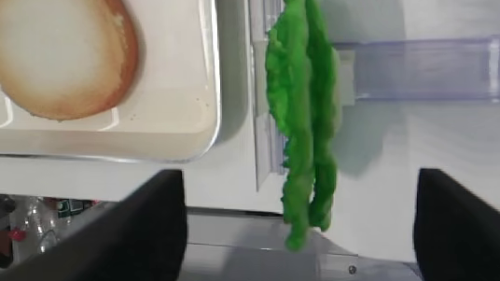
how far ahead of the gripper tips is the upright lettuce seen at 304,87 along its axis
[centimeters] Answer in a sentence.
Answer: The approach-axis offset between the TCP and the upright lettuce seen at 304,87 is 2.5 cm.
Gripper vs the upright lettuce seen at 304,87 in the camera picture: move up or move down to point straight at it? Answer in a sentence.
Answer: To point straight at the upright lettuce seen at 304,87, the robot's hand shifts in its camera picture up.
